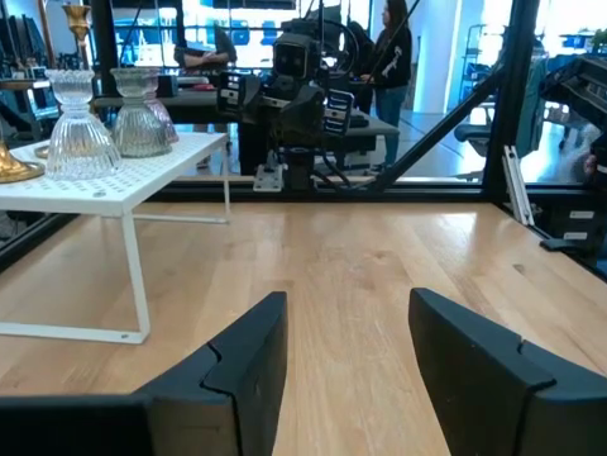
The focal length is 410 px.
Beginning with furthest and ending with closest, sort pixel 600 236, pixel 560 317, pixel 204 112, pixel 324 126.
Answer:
pixel 204 112
pixel 600 236
pixel 324 126
pixel 560 317

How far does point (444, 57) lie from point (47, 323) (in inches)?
198.31

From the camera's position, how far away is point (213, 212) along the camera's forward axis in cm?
68.5

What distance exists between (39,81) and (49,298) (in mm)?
4512

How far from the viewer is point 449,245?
0.577 metres

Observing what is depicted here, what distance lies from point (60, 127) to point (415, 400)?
0.379 metres

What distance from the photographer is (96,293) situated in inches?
17.59

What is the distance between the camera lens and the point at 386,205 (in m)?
0.726

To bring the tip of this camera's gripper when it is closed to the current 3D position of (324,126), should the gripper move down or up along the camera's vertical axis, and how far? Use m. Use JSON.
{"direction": "up", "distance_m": 0.154}

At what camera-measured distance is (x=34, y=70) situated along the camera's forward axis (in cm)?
430.4

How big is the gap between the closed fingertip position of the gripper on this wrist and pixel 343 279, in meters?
0.374

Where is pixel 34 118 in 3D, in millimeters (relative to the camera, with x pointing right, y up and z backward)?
(-2734, 1114, -4165)

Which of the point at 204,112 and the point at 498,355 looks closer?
the point at 498,355

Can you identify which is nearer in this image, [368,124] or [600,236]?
[600,236]

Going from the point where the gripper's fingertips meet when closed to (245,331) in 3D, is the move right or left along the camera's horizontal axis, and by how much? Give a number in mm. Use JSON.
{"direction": "left", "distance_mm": 22}

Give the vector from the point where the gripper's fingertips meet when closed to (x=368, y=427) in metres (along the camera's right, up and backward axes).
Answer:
(0.035, -0.119, -0.175)

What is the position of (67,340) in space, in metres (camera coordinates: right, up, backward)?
(-0.213, -0.101, -0.368)

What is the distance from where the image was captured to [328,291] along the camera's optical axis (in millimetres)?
454

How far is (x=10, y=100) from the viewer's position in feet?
13.195

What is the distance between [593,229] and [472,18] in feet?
14.611

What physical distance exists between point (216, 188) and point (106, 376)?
466 mm

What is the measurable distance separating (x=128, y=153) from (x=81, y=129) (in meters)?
0.081

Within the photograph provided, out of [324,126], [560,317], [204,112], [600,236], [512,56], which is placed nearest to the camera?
[560,317]

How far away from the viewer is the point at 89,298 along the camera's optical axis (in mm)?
436

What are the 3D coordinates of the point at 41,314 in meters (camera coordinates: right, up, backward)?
(-0.262, -0.087, -0.407)

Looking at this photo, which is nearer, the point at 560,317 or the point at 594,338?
the point at 594,338

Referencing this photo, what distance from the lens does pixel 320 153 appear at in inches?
28.77
